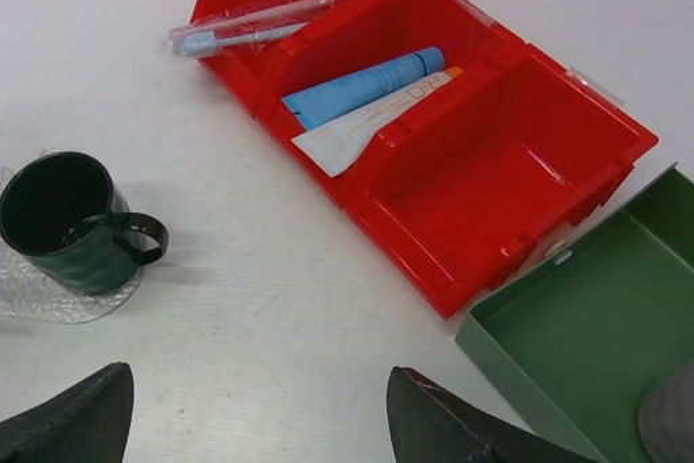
(1) Fingertips to the dark green rectangular tray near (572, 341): how far in meters? Number only.
Solution: 0.33
(2) Advance the TCP 0.6 m along its approach direction: would it remain short of the blue tube near (329, 100)? Reply YES or NO.
Solution: NO
(3) For the blue tube near (329, 100), what's the left/right correction for the gripper in meters?
Solution: 0.05 right
(4) Along the approach vector, what's the offset from the TCP to the white tube near (335, 143) in meters? Number only.
Solution: 0.28
(5) Determine the left-right offset of the dark green mug from the fingertips. Measure in meters.
Solution: 0.17 left
(6) For the white tube near (335, 143), what's the left/right correction for the gripper in meters?
Solution: 0.06 right
